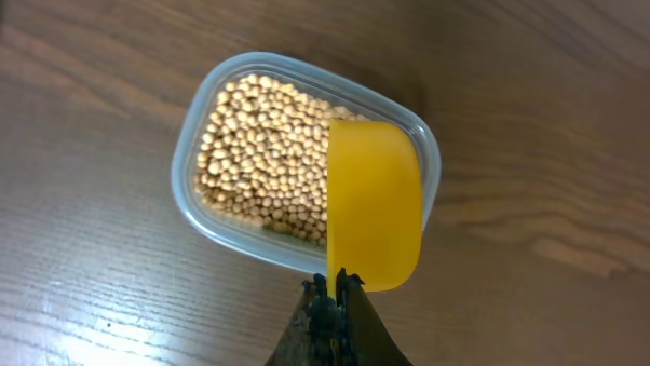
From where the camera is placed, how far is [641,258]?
370 mm

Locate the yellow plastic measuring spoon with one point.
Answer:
(375, 205)

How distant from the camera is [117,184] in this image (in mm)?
255

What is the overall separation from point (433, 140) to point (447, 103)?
4.10 inches

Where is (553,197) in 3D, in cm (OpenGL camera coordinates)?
(22.4, -1.4, -34.2)

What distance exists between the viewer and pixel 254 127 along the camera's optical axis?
226mm

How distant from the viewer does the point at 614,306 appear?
0.363m

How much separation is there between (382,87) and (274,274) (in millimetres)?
180

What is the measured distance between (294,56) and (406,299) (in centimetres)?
22.8

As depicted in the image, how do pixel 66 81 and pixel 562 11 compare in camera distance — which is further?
pixel 562 11

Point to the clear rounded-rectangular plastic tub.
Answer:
(191, 174)

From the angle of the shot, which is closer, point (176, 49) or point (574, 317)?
point (176, 49)

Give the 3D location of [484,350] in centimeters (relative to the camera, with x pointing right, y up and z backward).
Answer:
(14.9, -15.7, -32.7)

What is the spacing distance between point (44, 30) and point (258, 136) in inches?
6.79

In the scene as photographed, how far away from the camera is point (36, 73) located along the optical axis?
0.241 metres

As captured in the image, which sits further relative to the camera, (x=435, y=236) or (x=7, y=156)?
(x=435, y=236)

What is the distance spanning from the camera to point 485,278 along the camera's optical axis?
326 mm

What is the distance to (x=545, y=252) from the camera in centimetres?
34.1

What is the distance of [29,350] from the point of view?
24.5 cm
